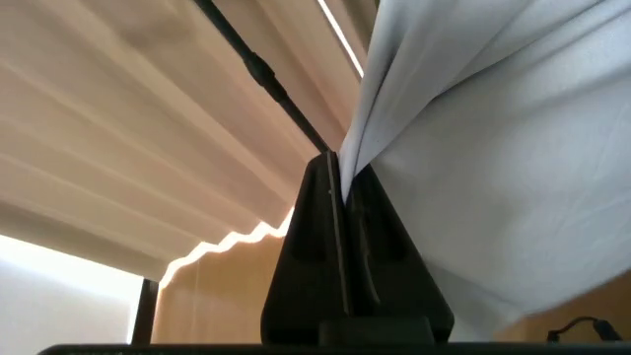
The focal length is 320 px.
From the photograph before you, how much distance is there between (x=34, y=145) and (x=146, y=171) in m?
0.295

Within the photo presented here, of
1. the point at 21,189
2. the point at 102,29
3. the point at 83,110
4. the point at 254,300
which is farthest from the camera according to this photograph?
the point at 254,300

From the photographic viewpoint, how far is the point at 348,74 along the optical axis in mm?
824

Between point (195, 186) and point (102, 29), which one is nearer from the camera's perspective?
point (102, 29)

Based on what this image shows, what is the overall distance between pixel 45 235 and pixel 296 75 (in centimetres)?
115.0

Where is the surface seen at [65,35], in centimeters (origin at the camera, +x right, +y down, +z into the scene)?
(-53.0, -30.0, 67.9)

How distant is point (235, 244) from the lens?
1.523 metres

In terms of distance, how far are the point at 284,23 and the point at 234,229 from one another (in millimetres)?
974

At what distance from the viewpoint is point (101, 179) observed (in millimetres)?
1060

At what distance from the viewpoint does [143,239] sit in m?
1.415

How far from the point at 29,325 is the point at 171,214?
1.939ft

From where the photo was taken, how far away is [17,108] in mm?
807

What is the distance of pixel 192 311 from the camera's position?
146.6 cm

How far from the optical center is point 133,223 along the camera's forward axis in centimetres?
129.9

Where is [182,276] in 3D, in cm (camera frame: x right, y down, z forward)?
(-65.7, 50.2, 160.3)

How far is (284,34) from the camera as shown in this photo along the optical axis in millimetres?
729

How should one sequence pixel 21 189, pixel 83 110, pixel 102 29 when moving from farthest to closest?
pixel 21 189, pixel 83 110, pixel 102 29

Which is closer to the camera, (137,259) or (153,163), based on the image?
(153,163)

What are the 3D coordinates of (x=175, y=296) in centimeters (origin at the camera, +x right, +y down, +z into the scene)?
(-68.1, 58.7, 156.5)

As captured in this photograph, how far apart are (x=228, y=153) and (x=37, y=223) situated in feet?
2.622

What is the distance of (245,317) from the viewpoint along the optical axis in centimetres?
131.7

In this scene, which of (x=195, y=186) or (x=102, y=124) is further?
(x=195, y=186)

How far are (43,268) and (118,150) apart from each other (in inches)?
25.81
